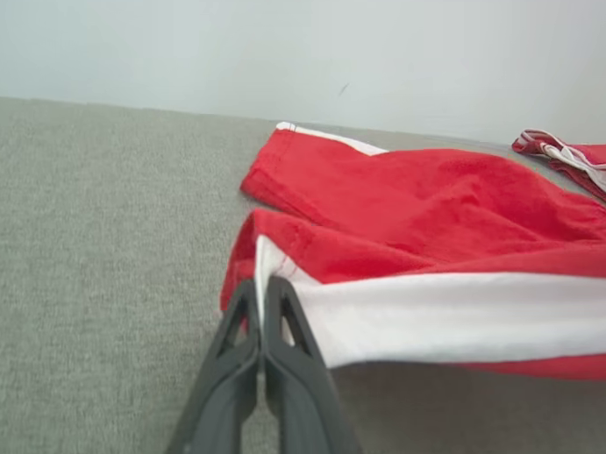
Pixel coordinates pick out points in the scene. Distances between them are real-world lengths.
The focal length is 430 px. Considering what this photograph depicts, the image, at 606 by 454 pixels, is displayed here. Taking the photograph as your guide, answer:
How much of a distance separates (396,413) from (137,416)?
0.113m

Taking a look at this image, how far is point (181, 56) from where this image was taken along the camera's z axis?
20.28 inches

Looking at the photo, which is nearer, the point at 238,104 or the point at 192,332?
the point at 192,332

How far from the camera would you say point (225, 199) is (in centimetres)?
28.2

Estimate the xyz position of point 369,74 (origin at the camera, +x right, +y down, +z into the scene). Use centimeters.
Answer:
(9.0, -21.2, 61.8)

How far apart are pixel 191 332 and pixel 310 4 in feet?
1.551

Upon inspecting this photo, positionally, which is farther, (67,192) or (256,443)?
(67,192)

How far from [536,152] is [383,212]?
320mm

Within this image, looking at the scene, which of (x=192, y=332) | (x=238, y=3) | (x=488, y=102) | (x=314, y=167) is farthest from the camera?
(x=488, y=102)

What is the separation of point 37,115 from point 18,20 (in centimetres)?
19.4

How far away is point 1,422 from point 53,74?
0.454m

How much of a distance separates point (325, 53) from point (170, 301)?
1.538 feet

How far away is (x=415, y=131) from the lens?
699 millimetres

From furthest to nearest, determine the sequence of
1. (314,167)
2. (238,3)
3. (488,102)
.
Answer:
(488,102) → (238,3) → (314,167)

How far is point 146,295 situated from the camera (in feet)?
0.662

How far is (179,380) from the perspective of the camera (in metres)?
0.174

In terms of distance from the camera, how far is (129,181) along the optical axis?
271mm

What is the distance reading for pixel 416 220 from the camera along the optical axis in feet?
0.959

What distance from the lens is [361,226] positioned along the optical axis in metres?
0.279

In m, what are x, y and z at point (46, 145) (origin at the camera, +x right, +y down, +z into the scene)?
(-0.181, -0.058, 0.286)

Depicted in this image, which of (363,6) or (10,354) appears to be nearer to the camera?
(10,354)

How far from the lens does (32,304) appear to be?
18.1 cm

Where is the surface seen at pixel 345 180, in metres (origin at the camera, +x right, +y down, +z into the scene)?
(0.030, -0.035, 0.329)
